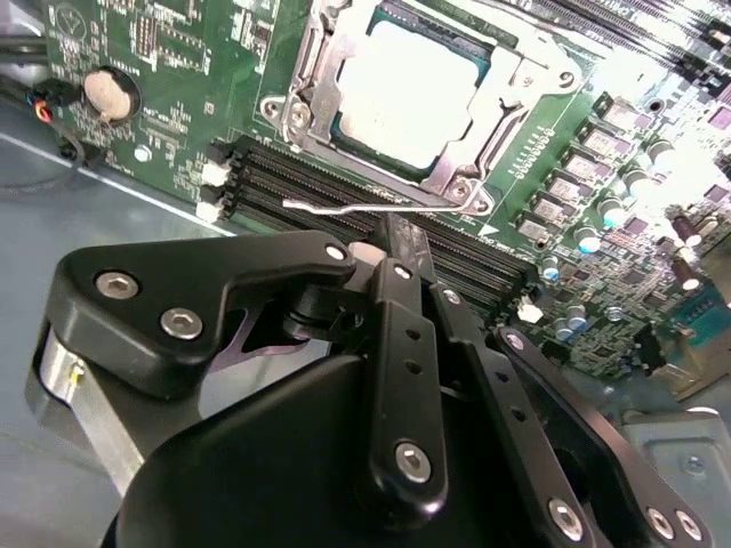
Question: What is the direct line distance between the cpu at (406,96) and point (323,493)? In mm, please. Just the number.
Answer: 138

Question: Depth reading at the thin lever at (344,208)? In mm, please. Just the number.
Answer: 200

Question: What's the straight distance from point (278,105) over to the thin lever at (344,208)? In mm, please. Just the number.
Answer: 50

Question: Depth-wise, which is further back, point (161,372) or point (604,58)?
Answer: point (604,58)

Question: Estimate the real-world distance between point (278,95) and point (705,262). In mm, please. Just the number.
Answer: 186

